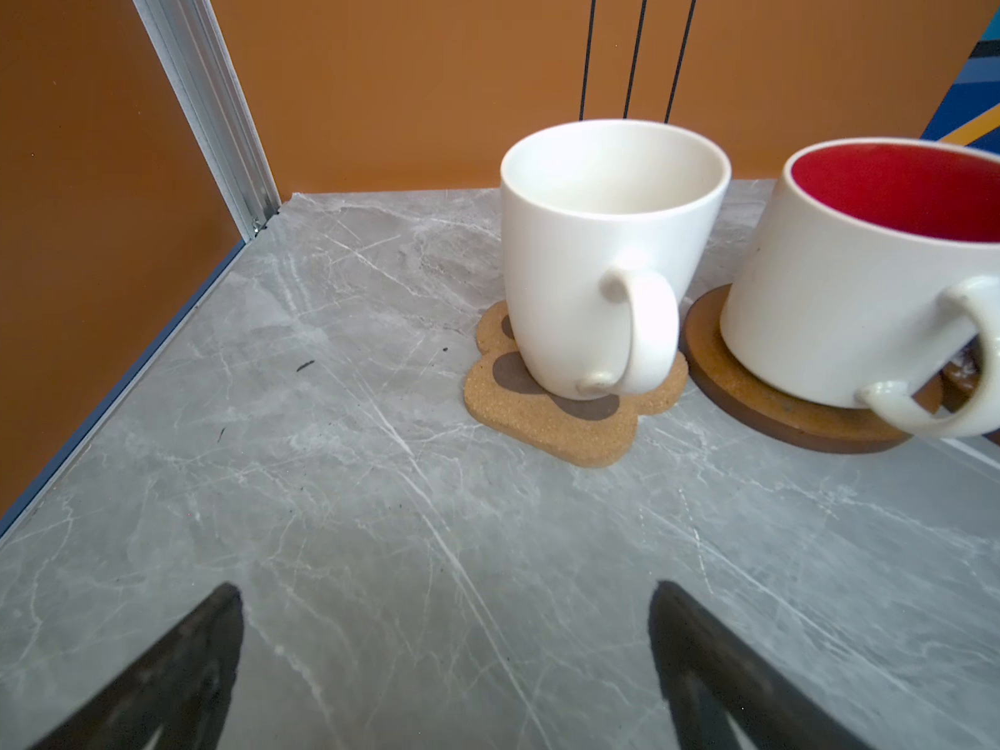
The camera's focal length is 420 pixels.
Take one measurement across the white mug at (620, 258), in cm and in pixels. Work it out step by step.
Real span: about 7.1 cm
Endpoints: (504, 260), (699, 258)
Span in pixels = sqrt((699 - 504)^2 + (260 - 258)^2) = 195 px
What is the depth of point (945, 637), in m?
0.143
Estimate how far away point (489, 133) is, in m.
0.400
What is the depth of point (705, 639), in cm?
7.5
